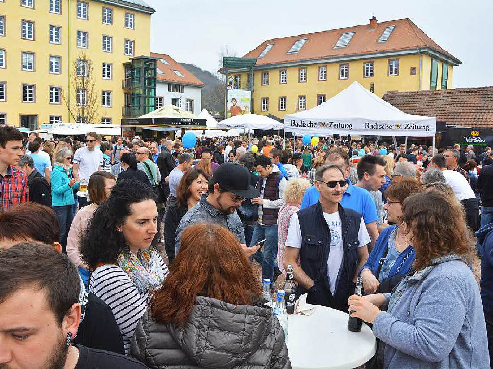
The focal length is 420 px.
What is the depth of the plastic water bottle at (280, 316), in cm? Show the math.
Opposite edges: (279, 289), (287, 344)
Physical size ≈ 36.5 cm
Apparent size = √((287 − 279)² + (344 − 289)²) = 56 px
Depth = focal length × physical size / apparent size = 420 × 36.5 / 56 = 273.8 cm
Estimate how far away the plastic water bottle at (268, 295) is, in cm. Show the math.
Opposite edges: (266, 278), (270, 307)
Physical size ≈ 20.2 cm
Apparent size = √((270 − 266)² + (307 − 278)²) = 29 px
Depth = focal length × physical size / apparent size = 420 × 20.2 / 29 = 292.6 cm
